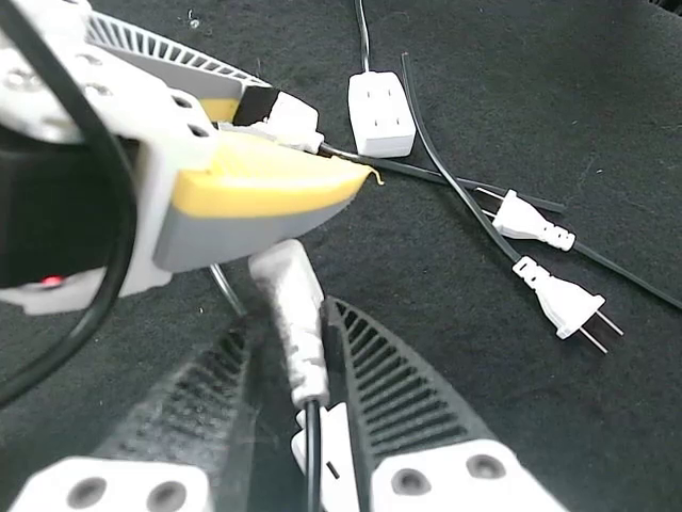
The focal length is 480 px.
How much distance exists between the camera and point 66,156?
0.251ft

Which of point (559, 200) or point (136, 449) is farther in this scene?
point (559, 200)

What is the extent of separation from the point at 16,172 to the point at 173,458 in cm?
5.1

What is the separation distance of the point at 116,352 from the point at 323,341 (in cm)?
12.0

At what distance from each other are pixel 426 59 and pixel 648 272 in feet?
0.58

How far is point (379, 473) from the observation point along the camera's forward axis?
7.4 centimetres

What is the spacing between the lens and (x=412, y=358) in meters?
0.10

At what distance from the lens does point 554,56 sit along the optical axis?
0.32 m

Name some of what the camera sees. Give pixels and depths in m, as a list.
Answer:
- plug (290, 310): 0.129 m

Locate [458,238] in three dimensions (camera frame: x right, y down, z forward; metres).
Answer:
(0.061, -0.005, 0.240)

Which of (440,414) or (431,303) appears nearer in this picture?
(440,414)

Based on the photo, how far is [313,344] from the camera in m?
0.12

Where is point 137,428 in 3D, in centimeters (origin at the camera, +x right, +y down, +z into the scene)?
(-3.4, 3.1, 8.3)

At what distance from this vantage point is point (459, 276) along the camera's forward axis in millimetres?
229

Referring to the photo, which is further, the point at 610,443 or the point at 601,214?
the point at 601,214

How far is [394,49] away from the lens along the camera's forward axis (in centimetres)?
31.0

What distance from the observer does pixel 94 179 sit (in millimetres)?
81

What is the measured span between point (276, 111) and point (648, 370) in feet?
0.69
